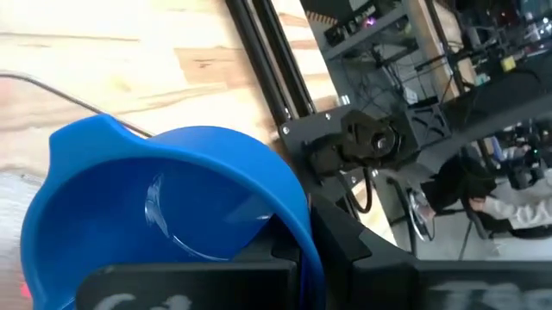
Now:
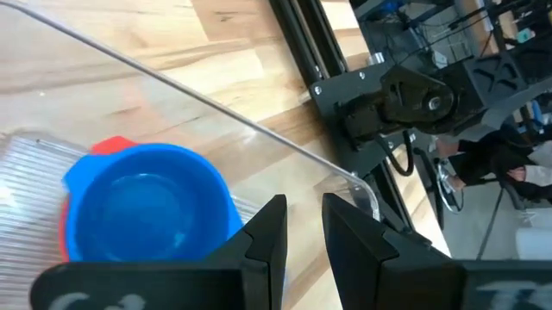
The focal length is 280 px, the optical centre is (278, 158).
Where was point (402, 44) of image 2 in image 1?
[375, 81]
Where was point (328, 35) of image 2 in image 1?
[297, 80]
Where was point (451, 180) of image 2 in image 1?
[422, 210]
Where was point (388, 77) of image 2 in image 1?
[346, 120]
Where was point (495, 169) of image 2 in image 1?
[462, 198]
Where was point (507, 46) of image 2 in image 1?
[465, 89]
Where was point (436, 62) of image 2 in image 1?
[407, 98]
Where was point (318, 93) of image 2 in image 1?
[286, 133]
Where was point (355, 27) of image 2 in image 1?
[324, 72]
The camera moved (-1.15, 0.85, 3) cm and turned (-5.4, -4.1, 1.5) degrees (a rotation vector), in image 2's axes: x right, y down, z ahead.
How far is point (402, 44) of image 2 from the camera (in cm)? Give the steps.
Same point in image 1: (375, 81)
Lens distortion: small
With the camera's turn undone = (375, 81) rotated by (5.4, 4.1, -1.5) degrees = (399, 46)
Parallax in x = 399 - 402 = -3 px, too small to triangulate
Depth: about 232.9 cm
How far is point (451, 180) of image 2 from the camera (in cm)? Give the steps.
Same point in image 1: (422, 210)
Lens distortion: small
With the camera's turn undone = (422, 210) rotated by (5.4, 4.1, -1.5) degrees = (447, 180)
Parallax in x = 447 - 451 = -4 px, too small to triangulate
Depth: about 212.5 cm
